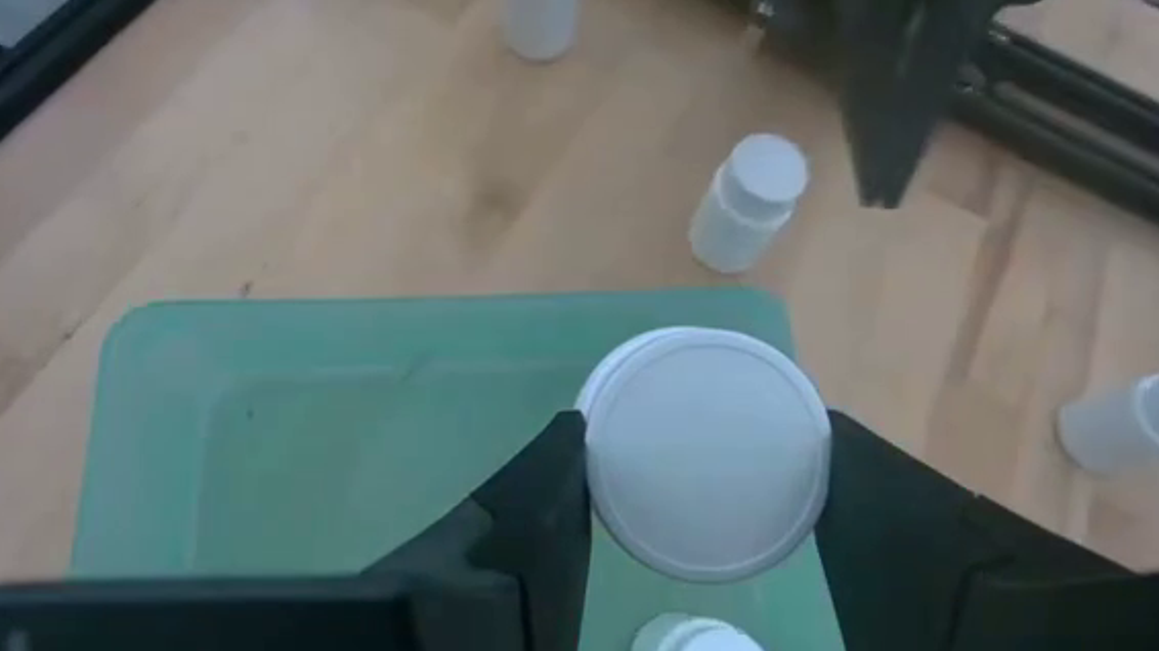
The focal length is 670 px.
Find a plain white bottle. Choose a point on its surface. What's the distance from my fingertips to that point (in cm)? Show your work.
Where the fingertips would meet: at (685, 463), depth ≈ 10.9 cm
Plain white bottle: at (760, 177), depth ≈ 29.1 cm
Ahead = object depth − fingertip depth = 29.1 − 10.9 = 18.2 cm
Right of the fingertips ≈ 5.1 cm
Down from the fingertips ≈ -9.4 cm
Total distance = √(ahead² + right² + down²) = √(18.2² + 5.1² + (-9.4)²) = 21.1 cm
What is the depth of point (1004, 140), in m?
0.414
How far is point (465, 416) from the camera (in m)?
0.306
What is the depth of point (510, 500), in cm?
7.6
